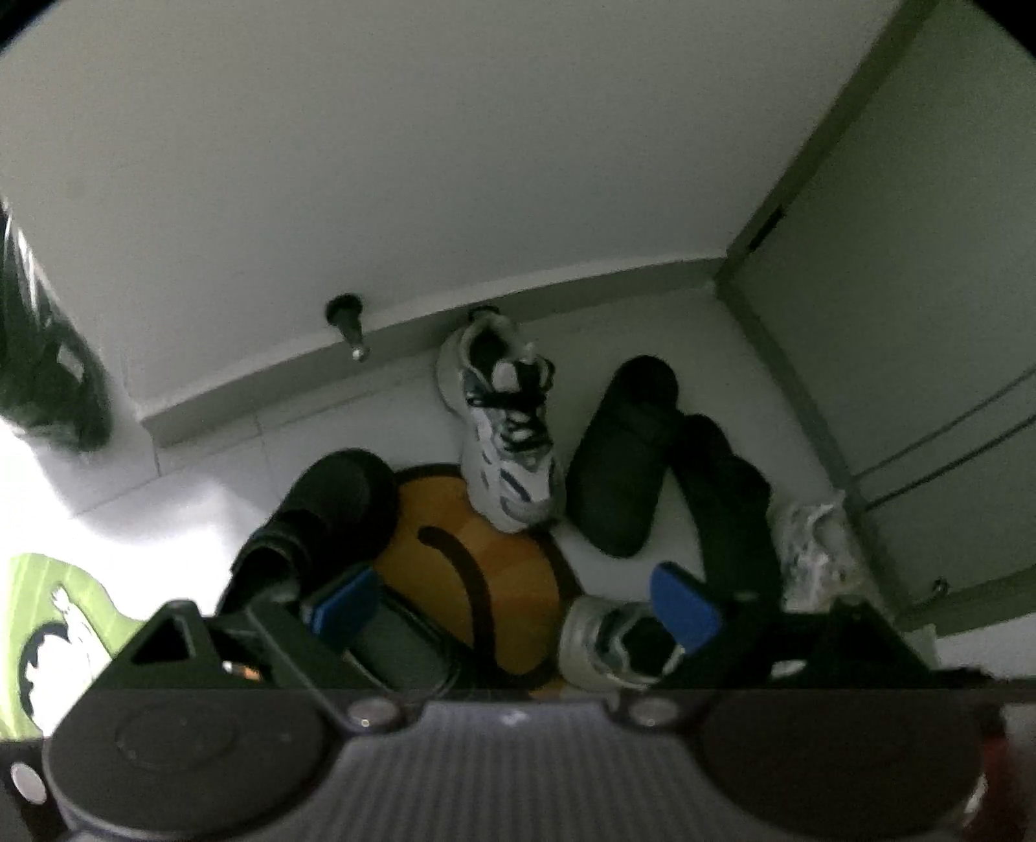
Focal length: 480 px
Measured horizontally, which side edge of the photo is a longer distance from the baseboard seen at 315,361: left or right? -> Right.
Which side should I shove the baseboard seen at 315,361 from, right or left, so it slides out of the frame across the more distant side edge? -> Left.
